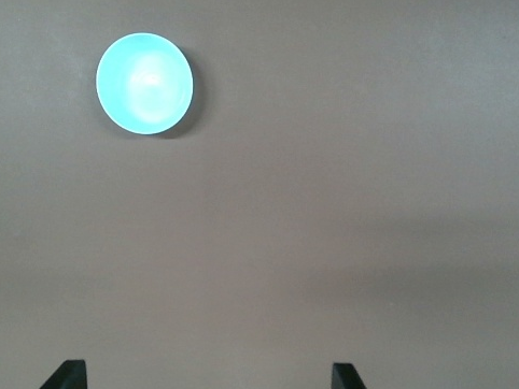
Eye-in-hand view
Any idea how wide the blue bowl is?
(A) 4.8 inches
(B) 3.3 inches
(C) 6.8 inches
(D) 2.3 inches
A

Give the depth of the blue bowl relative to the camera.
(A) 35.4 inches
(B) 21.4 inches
B

